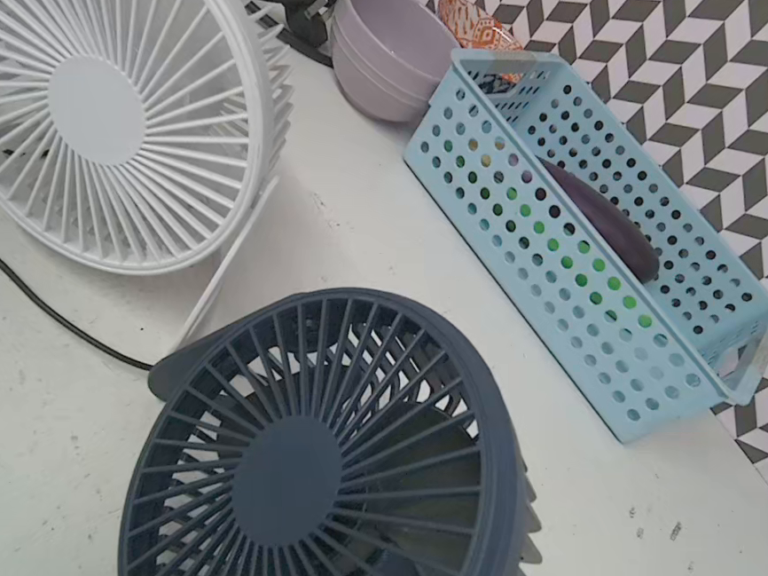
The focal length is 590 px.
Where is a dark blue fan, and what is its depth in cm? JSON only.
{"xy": [316, 506], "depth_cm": 16.2}
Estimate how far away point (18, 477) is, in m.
0.23
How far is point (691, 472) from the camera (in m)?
0.46
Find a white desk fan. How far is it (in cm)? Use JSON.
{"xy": [103, 99], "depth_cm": 22.4}
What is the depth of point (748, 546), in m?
0.44
